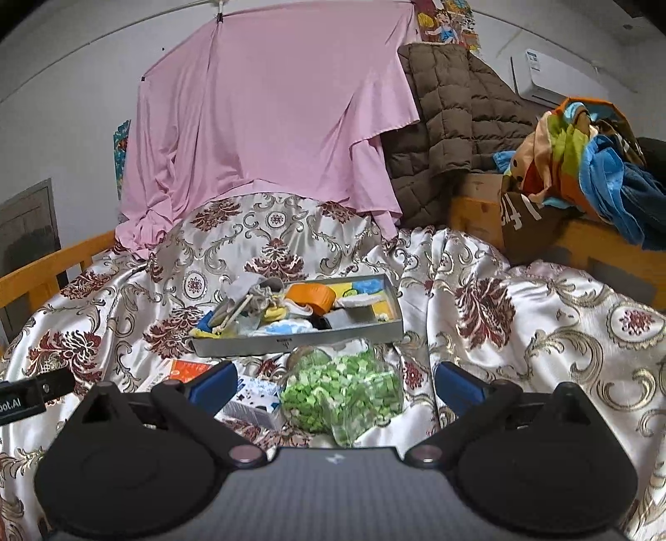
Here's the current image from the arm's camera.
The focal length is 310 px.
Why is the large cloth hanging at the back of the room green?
It is pink, not green.
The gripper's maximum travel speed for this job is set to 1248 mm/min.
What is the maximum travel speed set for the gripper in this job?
The maximum travel speed is set to 1248 mm/min.
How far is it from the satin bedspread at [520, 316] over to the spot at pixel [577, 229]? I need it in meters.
Around 0.220 m.
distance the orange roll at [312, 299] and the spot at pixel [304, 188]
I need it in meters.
Around 0.761 m.
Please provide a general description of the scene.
A shallow tray of assorted small items and a bag of chopped green pieces rest on a shiny, floral-patterned cover. Behind them, a large pink cloth and a dark quilted item hang near a pale wall, with a pile of colourful fabrics to the right. Black and blue gripper parts are visible in the foreground.
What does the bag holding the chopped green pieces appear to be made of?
The bag appears to be made of clear plastic.
